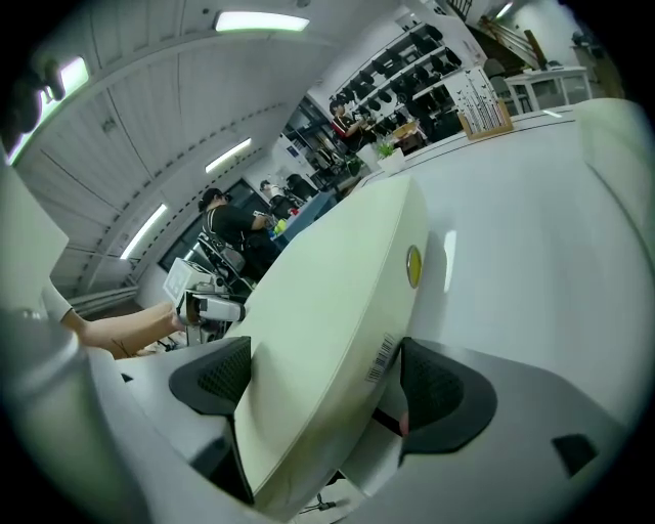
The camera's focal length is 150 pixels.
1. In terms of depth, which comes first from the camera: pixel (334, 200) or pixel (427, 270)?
pixel (427, 270)
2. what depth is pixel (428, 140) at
approx. 1.60 meters
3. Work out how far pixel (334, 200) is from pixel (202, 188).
approx. 3.91 meters
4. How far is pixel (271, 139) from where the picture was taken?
approx. 3.84 meters
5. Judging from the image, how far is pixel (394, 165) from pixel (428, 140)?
approx. 2.37 meters
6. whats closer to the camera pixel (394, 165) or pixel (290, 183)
pixel (394, 165)
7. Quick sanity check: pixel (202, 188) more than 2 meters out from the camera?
yes
